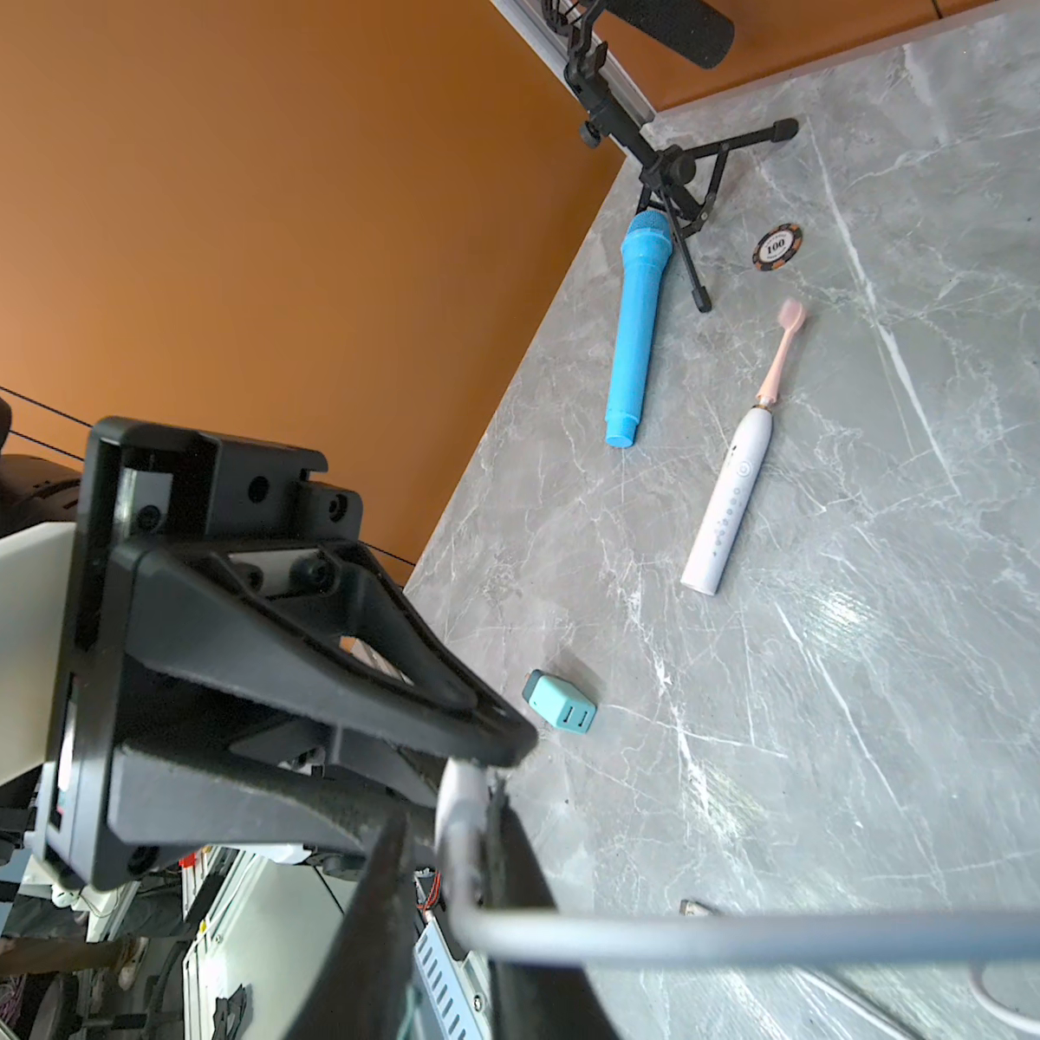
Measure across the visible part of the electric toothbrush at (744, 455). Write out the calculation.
True size ≈ 21.6 cm
Edges: (696, 590), (800, 303)
Size in the image = sqrt((800 - 696)^2 + (590 - 303)^2) = 305 px
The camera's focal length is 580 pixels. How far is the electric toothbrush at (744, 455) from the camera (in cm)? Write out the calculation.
Depth = focal length * true size / size in the image = 580 * 21.6 / 305 = 41.1 cm
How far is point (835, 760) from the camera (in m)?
0.335
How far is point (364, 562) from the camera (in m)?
0.167
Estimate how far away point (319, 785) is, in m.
0.115
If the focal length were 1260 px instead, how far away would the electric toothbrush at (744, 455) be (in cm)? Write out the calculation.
Depth = focal length * true size / size in the image = 1260 * 21.6 / 305 = 89.2 cm
